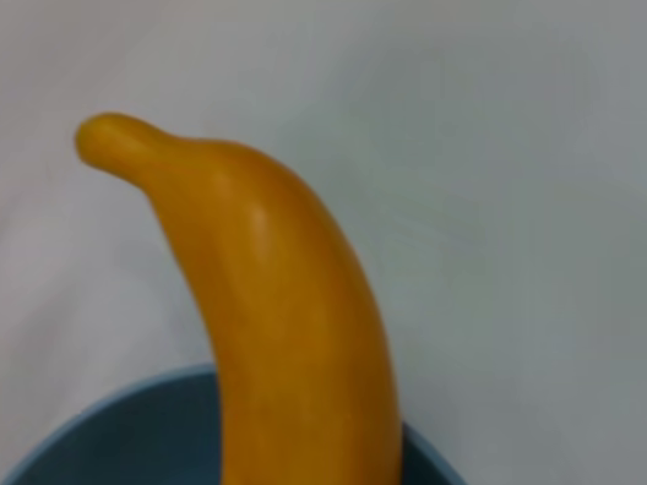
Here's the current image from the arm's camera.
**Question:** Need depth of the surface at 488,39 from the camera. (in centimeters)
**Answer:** 31.1 cm.

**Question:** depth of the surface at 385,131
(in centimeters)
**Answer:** 30.1 cm.

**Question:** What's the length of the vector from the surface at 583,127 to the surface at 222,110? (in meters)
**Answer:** 0.153 m.

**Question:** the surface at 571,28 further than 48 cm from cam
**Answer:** No.

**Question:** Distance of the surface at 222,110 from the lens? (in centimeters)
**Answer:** 33.2 cm.

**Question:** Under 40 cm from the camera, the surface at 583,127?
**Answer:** Yes.

